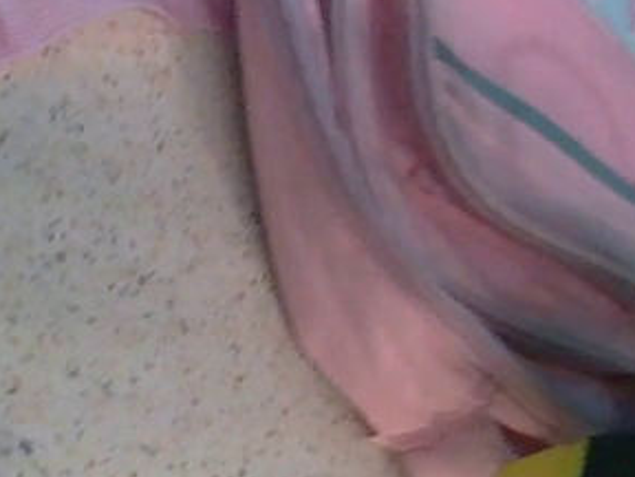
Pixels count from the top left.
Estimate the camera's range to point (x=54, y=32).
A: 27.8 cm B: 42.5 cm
A: 27.8 cm

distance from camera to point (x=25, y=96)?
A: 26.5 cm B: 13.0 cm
A: 26.5 cm

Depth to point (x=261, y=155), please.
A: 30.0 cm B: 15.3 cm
A: 30.0 cm

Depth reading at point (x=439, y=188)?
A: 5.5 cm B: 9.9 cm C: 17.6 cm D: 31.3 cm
D: 31.3 cm

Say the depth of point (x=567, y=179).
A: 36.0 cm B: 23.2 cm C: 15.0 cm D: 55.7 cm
A: 36.0 cm

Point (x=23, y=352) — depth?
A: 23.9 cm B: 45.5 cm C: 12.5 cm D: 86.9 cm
A: 23.9 cm

